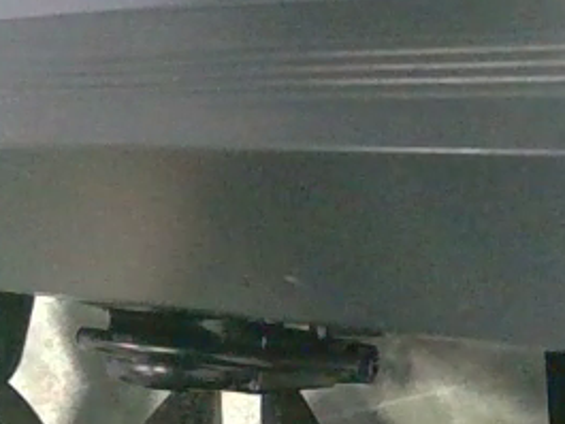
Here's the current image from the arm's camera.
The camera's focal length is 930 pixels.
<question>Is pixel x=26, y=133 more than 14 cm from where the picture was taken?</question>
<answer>no</answer>
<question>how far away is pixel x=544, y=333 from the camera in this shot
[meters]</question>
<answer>0.061 m</answer>
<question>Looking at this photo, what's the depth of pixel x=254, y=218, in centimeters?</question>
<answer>6.7 cm</answer>
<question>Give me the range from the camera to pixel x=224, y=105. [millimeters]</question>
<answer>66 mm</answer>
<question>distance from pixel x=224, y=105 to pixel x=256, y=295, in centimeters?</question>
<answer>1.5 cm</answer>
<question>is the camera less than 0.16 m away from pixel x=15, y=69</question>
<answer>yes</answer>
